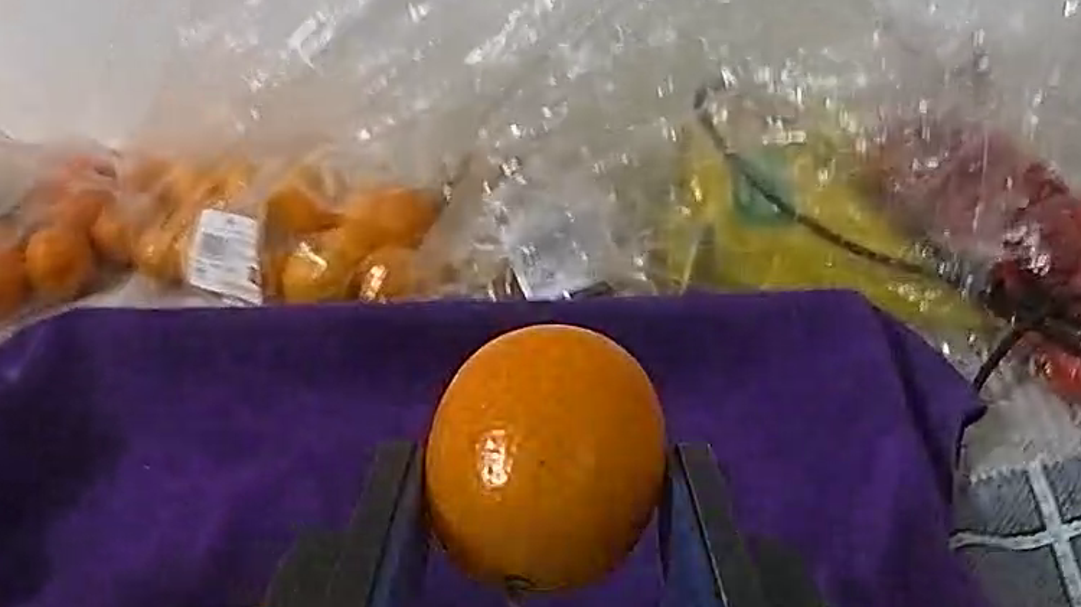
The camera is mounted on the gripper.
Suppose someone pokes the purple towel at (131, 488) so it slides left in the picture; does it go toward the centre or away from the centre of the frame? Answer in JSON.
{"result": "away from the centre"}
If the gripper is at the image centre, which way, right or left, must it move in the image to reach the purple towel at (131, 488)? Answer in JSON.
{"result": "left"}
